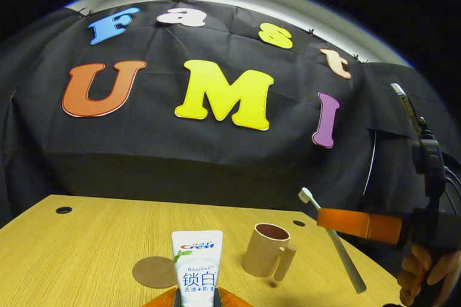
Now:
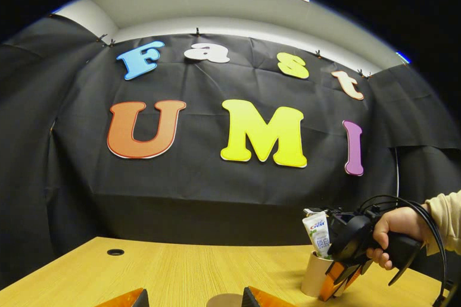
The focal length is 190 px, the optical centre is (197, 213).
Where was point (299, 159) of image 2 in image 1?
[260, 122]
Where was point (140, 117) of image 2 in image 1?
[97, 77]
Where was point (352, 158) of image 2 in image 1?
[322, 129]
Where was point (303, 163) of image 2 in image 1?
[264, 127]
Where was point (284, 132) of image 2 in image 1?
[249, 94]
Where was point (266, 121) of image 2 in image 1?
[230, 81]
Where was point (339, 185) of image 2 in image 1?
[303, 154]
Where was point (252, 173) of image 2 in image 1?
[207, 132]
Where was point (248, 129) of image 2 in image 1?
[208, 88]
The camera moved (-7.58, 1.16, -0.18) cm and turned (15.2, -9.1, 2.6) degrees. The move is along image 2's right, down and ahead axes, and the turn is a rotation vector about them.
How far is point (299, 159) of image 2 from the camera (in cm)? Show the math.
Same point in image 1: (260, 122)
Lens distortion: too large to triangulate
Depth by eye ≈ 63.4 cm
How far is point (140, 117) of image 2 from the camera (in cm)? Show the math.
Same point in image 1: (97, 77)
Lens distortion: too large to triangulate
Depth by eye ≈ 59.7 cm
